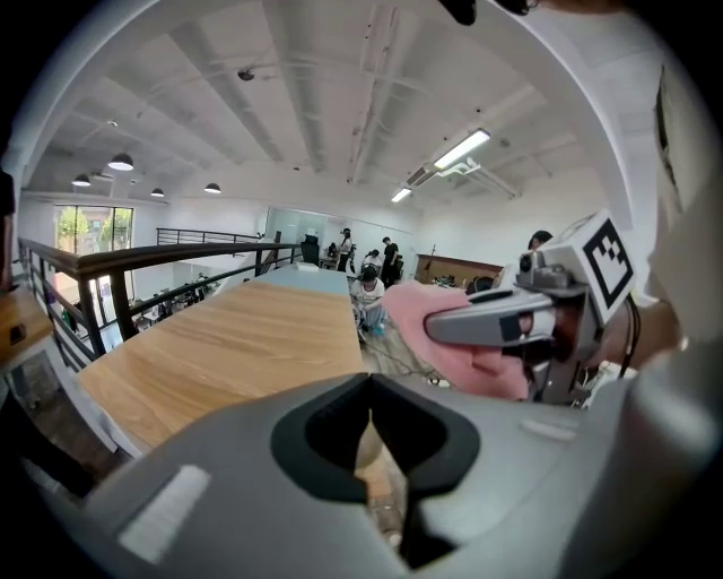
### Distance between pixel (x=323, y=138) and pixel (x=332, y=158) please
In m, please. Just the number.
0.950

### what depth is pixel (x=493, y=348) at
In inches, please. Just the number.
4.5

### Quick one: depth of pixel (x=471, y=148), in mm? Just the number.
1706

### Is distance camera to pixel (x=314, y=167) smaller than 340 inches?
Yes

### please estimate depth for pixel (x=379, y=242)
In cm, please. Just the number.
608.6

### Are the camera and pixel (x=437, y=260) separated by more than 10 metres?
No

